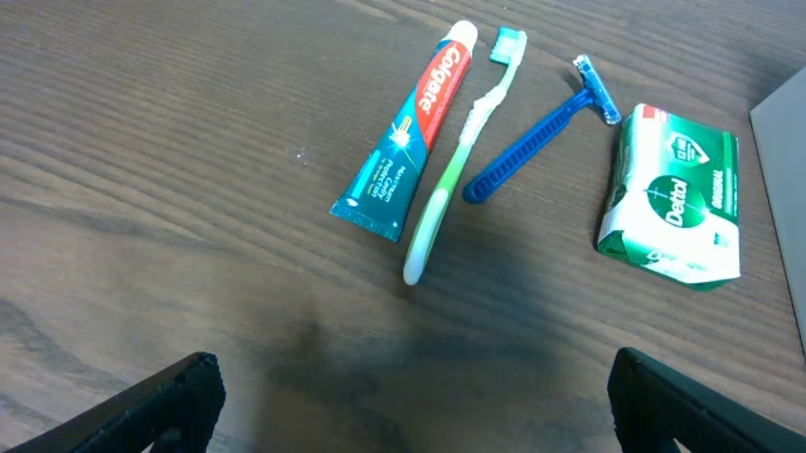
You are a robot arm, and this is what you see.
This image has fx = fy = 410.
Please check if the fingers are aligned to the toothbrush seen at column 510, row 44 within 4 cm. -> No
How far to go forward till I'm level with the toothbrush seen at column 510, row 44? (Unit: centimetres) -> 21.1
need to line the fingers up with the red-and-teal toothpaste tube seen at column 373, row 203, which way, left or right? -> left
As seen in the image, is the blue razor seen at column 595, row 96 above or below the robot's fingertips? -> Above
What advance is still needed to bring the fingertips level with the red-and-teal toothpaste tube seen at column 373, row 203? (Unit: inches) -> 4.3
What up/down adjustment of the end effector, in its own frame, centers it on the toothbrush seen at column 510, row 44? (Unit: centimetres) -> 6.3 up
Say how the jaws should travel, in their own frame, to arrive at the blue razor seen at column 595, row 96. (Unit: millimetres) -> 111 right, 37 up, 177 forward
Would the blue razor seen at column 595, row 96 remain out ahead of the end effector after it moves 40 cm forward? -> No
